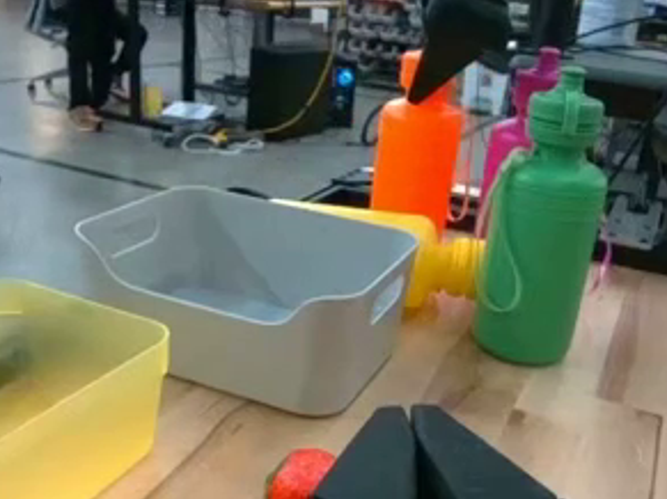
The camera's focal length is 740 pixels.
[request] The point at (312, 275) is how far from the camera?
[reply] around 54.2 centimeters
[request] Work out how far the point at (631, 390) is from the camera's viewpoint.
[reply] around 48.7 centimeters
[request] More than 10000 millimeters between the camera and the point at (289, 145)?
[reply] no
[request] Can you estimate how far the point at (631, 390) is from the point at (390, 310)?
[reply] around 17.4 centimeters
